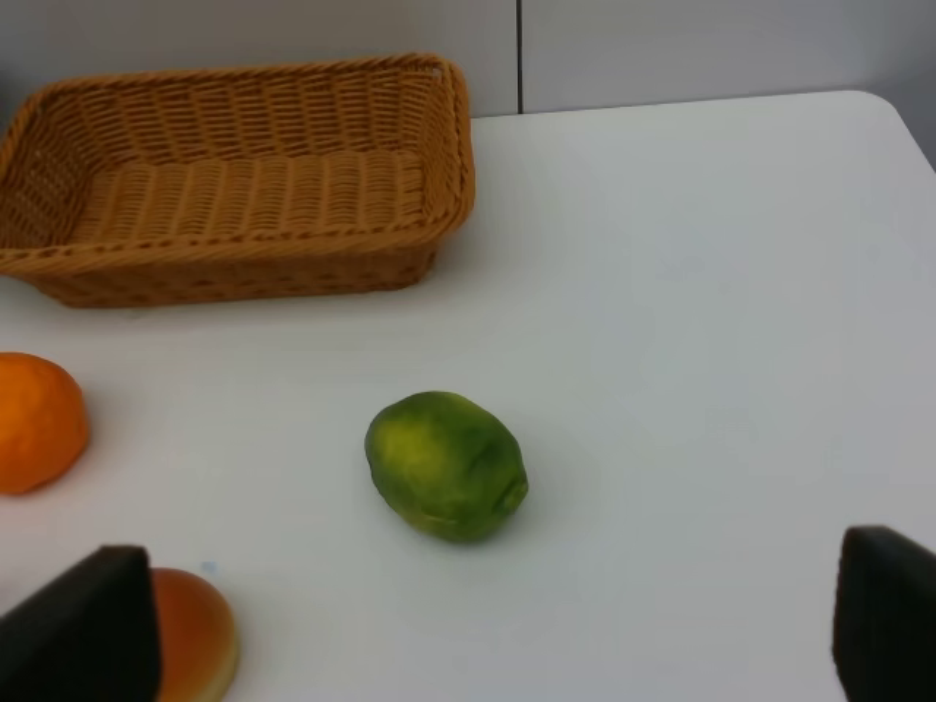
If the picture were mirrored horizontally, on which side of the orange at pixel (44, 417) would the green fruit at pixel (446, 464) show up, right or left? Left
Pushing the green fruit at pixel (446, 464) in a straight line until it touches the orange at pixel (44, 417): which way does the green fruit at pixel (446, 464) travel in the camera's view, right or left? Left
